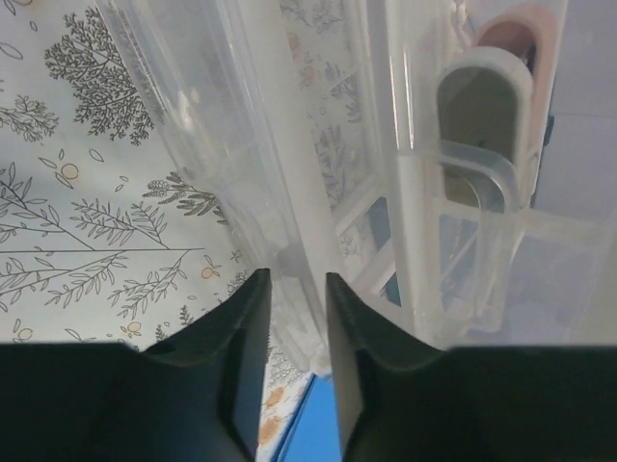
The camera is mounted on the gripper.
the surface at [138, 58] depth estimate - 18.5cm
range to the surface at [406, 143] - 12.4cm
the surface at [215, 208] range from camera - 24.7cm
depth gap the surface at [65, 275] vs the surface at [251, 377] - 9.8cm
distance camera to the surface at [597, 137] - 55.7cm
measured depth of the surface at [407, 153] - 12.6cm
the surface at [407, 153]–the surface at [406, 143] distance - 0.4cm
d(the surface at [597, 137], the surface at [251, 377]) - 67.4cm
